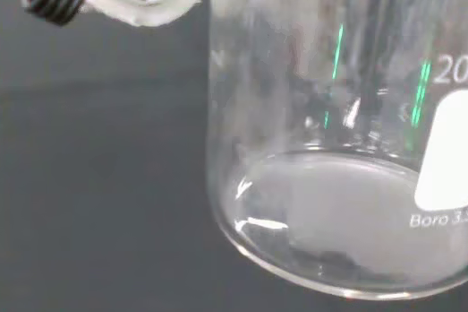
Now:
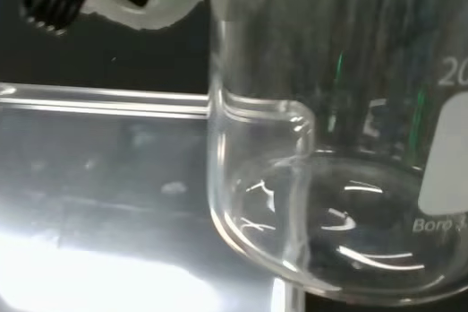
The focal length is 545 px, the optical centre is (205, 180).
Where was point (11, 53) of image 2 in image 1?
out of view
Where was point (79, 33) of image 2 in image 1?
out of view
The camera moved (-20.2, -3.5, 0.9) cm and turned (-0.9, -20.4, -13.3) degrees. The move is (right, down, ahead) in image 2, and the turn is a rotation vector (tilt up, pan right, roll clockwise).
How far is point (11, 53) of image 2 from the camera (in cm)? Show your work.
Match in image 1: out of view, so can't triangulate
Estimated depth ≈ 49.0 cm
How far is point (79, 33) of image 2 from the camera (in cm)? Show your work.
Match in image 1: out of view, so can't triangulate
Estimated depth ≈ 52.0 cm
